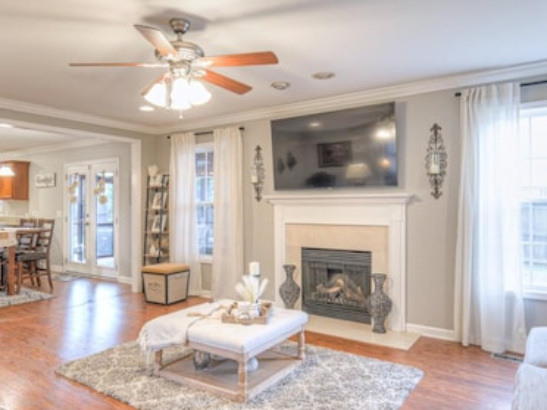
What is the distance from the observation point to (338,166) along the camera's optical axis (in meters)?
4.63

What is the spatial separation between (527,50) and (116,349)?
168 inches

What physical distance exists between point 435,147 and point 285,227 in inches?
76.0

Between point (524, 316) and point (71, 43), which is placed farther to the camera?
point (524, 316)

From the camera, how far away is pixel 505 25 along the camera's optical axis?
284 cm

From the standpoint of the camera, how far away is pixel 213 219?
5657 millimetres

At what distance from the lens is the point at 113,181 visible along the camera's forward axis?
23.6 ft

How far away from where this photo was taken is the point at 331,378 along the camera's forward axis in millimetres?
3120

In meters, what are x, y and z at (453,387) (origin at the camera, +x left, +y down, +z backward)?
(-1.30, 1.32, -3.04)

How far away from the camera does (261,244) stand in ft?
17.5

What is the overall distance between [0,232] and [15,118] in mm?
1857

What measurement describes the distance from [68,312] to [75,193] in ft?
11.1

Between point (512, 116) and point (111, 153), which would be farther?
point (111, 153)

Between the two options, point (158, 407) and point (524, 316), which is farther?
point (524, 316)

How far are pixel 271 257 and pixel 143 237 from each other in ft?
7.41

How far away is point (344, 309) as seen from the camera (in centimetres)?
470

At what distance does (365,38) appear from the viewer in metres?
2.99

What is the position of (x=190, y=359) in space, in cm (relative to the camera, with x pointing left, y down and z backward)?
(70, 130, -340)

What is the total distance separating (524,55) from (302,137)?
7.39 feet

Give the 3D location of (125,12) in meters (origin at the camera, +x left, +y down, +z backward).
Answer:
(0.90, -1.17, -2.45)

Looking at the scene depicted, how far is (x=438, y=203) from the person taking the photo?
13.7 feet

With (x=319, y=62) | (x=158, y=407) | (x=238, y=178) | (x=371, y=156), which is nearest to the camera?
(x=158, y=407)

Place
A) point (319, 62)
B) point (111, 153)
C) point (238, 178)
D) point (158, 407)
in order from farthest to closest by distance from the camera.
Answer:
1. point (111, 153)
2. point (238, 178)
3. point (319, 62)
4. point (158, 407)
